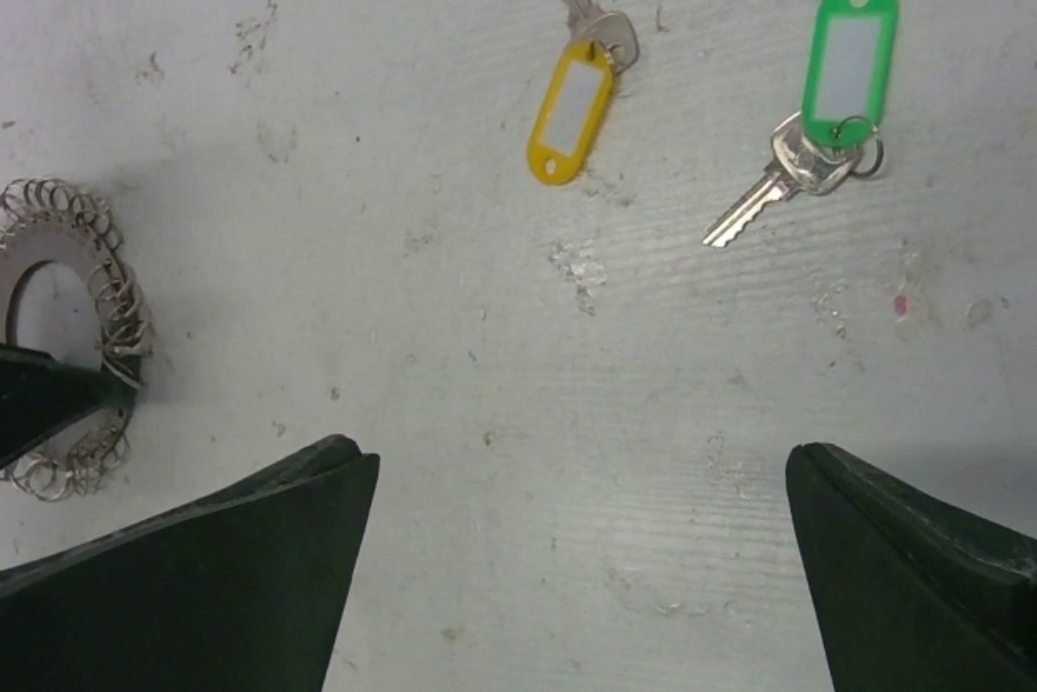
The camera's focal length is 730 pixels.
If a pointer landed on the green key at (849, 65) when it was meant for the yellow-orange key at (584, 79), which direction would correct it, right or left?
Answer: left
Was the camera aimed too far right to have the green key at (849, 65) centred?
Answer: no
